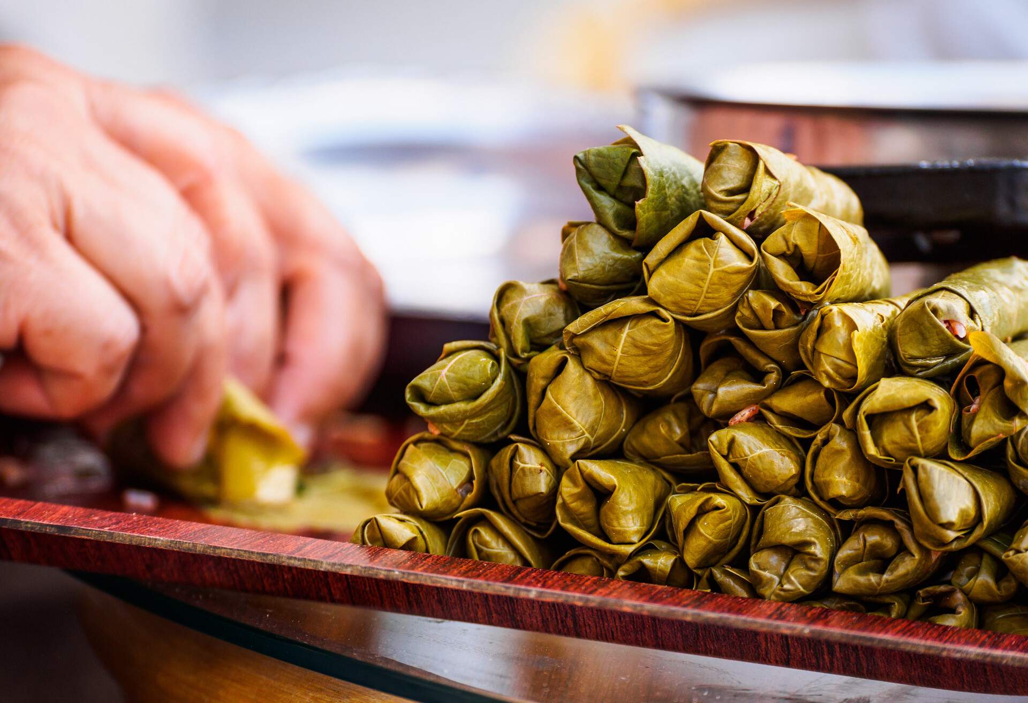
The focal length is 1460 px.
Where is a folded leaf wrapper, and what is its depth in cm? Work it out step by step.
Pixel: (227, 456)
Opposite edges: (112, 458), (305, 456)
Size in pixels = √((305 − 112)² + (458 − 456)²) = 193 px
Physical size ≈ 6.0 cm
Distance = focal length × physical size / size in pixels = 1460 × 6.0 / 193 = 45.4 cm
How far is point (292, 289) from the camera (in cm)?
49.4
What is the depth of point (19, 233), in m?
0.381
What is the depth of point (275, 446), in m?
0.458
